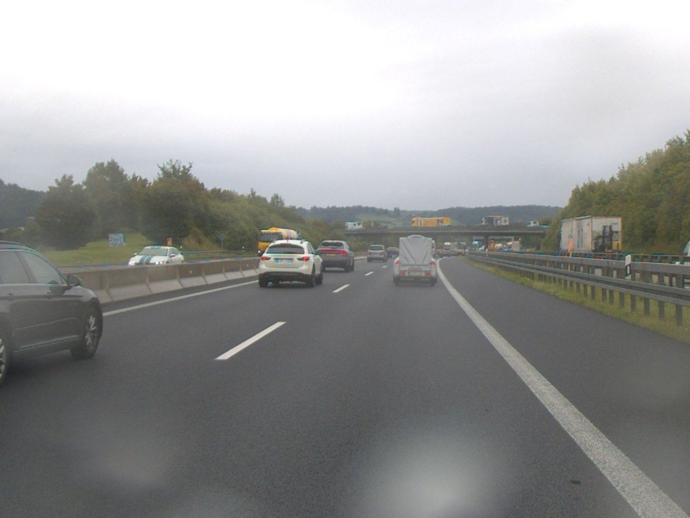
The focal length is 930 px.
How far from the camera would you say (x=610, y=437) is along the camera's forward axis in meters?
7.39

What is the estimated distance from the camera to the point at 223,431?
25.3 feet

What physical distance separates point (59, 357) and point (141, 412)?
11.6 feet

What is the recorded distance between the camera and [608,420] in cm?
807

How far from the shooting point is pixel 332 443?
7.27m

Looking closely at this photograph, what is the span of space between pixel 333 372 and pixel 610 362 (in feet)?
12.1

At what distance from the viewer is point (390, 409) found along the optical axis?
28.6ft

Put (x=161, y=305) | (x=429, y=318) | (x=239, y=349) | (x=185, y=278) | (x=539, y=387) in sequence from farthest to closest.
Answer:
(x=185, y=278) > (x=161, y=305) > (x=429, y=318) > (x=239, y=349) > (x=539, y=387)

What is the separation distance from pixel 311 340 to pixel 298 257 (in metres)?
17.6

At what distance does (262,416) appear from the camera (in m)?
8.40

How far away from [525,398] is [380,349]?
14.5ft

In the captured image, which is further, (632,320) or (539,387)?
(632,320)

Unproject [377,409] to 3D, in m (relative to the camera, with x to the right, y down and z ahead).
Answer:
(0.30, 1.33, 8.69)

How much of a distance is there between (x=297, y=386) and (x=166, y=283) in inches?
753

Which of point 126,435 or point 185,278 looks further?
point 185,278

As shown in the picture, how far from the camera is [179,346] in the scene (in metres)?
14.1

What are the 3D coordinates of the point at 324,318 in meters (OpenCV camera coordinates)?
(-0.41, 1.18, 19.38)

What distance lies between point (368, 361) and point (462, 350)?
191 centimetres

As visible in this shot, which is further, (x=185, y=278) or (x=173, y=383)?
(x=185, y=278)

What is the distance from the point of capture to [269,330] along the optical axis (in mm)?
16538

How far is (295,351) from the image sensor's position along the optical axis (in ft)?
43.6

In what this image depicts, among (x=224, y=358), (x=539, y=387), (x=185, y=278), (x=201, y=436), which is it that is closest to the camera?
(x=201, y=436)

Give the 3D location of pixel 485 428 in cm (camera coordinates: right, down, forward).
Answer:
(116, 134, 764)
